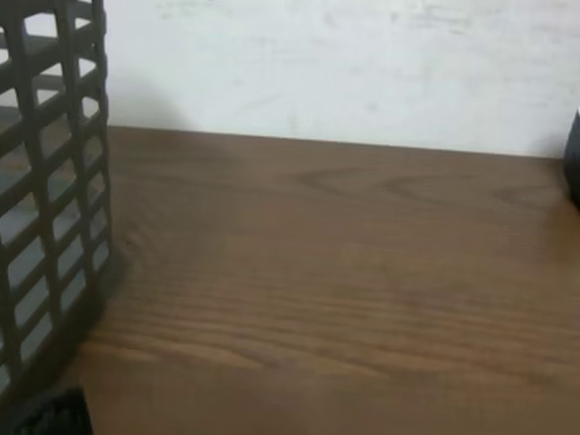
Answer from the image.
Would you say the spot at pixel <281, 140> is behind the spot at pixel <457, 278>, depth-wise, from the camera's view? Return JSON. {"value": true}
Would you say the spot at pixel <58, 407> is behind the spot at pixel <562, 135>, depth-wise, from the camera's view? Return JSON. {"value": false}
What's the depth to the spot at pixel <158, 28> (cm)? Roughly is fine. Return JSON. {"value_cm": 58}
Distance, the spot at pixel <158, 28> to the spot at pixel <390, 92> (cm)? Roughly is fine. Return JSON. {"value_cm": 25}
